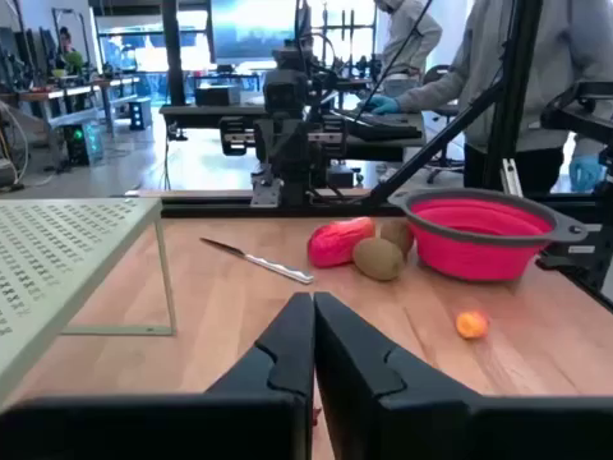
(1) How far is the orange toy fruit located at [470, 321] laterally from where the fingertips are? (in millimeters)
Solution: 196 mm right to line up with the orange toy fruit located at [470, 321].
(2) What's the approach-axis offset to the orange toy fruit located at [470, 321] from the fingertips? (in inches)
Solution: Looks like 10.9 in.
